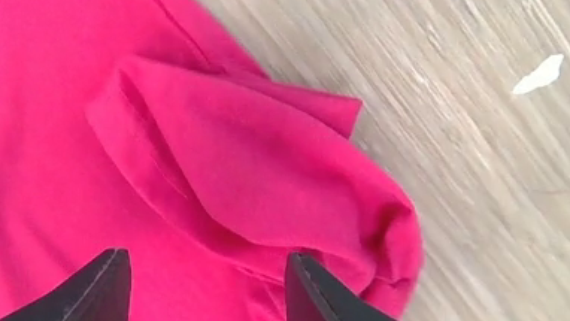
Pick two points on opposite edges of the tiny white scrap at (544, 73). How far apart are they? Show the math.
Physical size: about 2.7 cm
Opposite edges: (521, 94), (563, 58)
Apparent size = sqrt((563 - 521)^2 + (94 - 58)^2) = 55 px
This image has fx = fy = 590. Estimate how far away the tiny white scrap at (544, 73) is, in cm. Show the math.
Depth = focal length * physical size / apparent size = 590 * 2.7 / 55 = 29.0 cm
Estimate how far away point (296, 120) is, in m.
0.239
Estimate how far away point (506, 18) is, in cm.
27.5
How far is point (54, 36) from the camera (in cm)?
25.1
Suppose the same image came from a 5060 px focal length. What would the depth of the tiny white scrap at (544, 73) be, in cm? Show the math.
Depth = focal length * physical size / apparent size = 5060 * 2.7 / 55 = 248.4 cm
